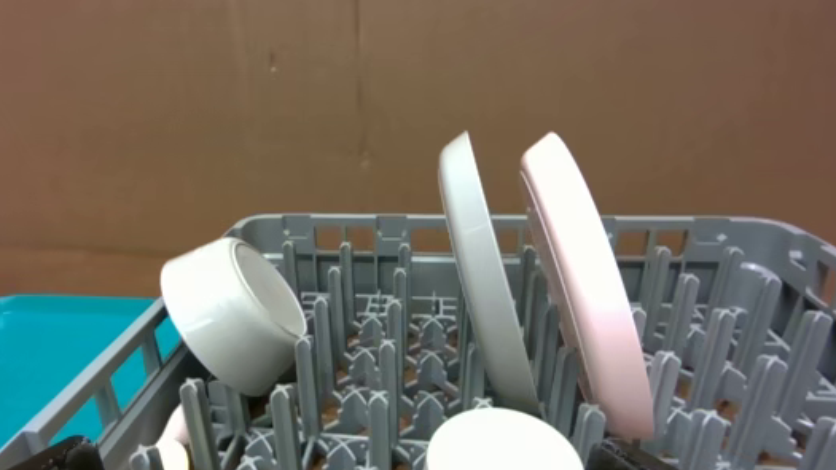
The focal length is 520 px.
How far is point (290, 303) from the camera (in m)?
0.385
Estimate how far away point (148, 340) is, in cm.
33.8
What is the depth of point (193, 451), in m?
0.297
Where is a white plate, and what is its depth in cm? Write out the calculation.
Location: (472, 236)
Endpoints: (462, 283), (503, 272)
Span in the image = √((503 − 462)² + (283 − 272)²) = 42 px
Real span ≈ 2.1 cm
Depth = focal length × real span / span in the image = 520 × 2.1 / 42 = 26.0 cm
